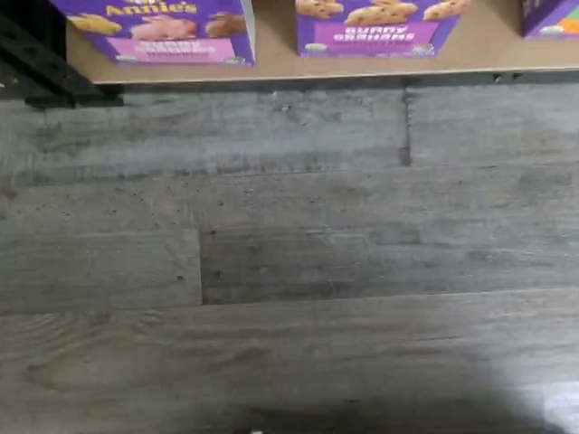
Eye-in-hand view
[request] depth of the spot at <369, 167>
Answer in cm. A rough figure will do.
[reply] 61 centimetres
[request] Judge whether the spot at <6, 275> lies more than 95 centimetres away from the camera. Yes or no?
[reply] no
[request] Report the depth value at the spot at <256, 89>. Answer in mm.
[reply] 620 millimetres
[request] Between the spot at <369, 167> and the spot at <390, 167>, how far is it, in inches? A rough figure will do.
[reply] 1 inch
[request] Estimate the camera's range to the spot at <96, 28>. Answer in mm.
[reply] 443 millimetres
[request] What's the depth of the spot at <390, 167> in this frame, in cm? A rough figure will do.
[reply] 61 centimetres
